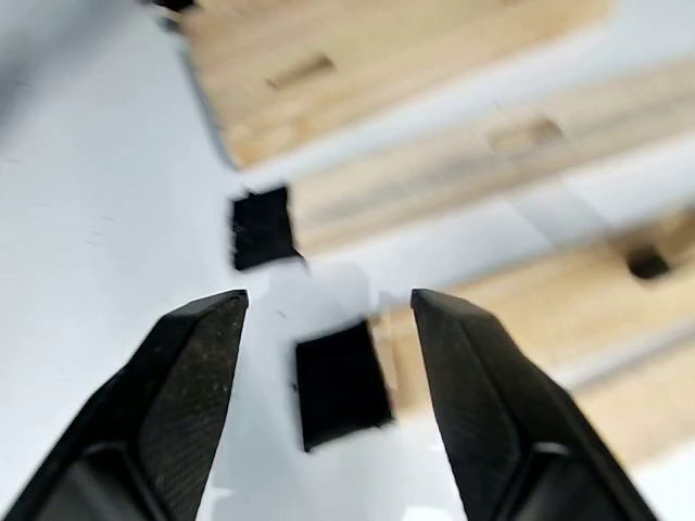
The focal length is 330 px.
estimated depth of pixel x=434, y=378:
0.086 metres
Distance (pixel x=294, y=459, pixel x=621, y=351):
0.119 metres
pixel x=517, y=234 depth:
0.141 metres
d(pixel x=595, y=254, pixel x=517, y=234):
0.028 metres
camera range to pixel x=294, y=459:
0.114 metres
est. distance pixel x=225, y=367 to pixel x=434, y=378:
0.054 metres
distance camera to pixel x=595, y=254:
0.129 metres
